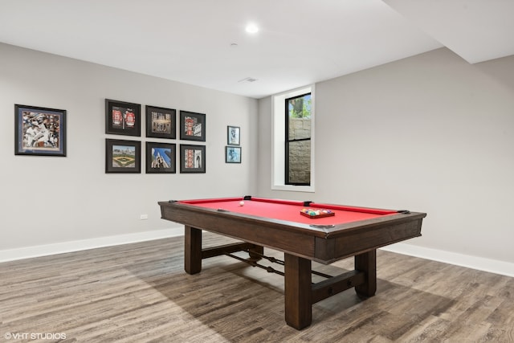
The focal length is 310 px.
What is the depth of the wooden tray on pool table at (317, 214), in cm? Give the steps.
Edges: (300, 213), (334, 214)
Physical size: about 27.9 cm
Apparent size = sqrt((334 - 300)^2 + (214 - 213)^2) = 34 px
Depth = focal length * physical size / apparent size = 310 * 27.9 / 34 = 254.4 cm
